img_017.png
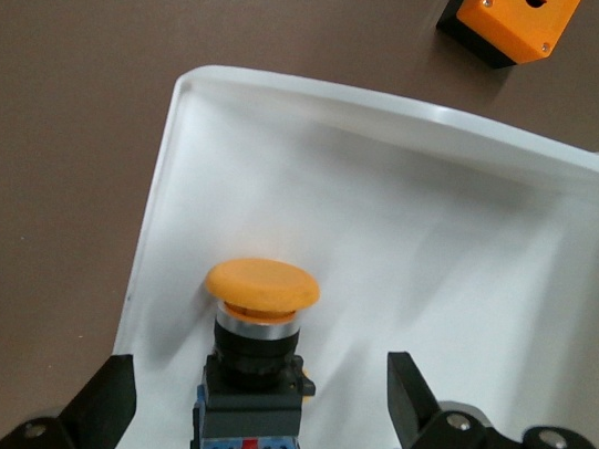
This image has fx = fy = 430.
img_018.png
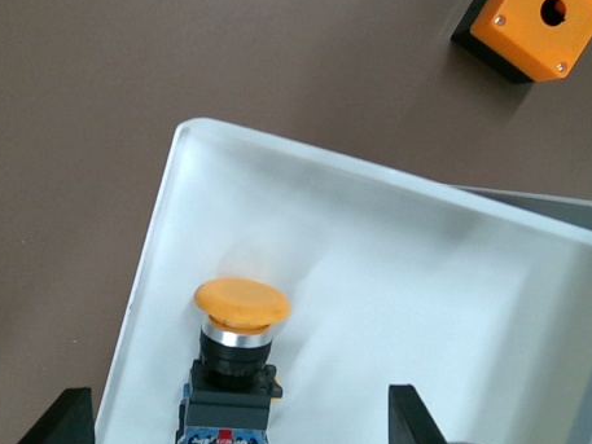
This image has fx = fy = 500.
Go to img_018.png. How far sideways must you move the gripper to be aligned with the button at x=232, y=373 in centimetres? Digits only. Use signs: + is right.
-0.5
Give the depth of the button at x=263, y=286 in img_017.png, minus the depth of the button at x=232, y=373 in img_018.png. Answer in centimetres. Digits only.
-5.7
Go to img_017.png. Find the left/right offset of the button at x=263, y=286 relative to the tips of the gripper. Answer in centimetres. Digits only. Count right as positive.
+0.2
